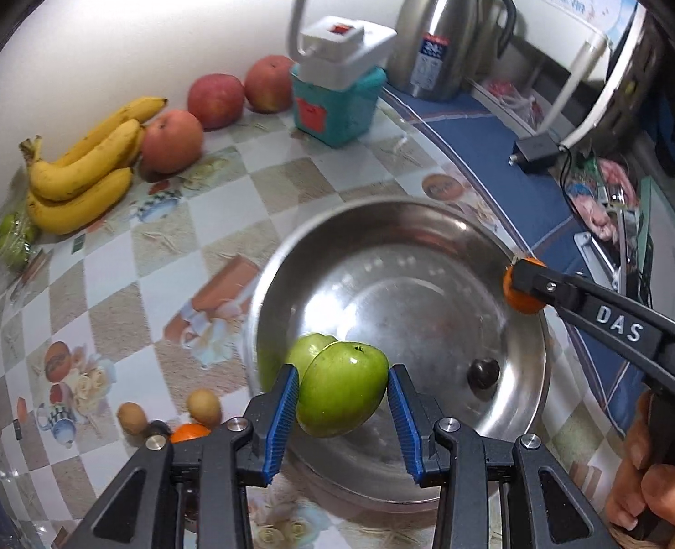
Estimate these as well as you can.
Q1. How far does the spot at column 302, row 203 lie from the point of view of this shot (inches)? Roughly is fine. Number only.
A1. 10

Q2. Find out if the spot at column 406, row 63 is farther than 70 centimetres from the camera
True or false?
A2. false

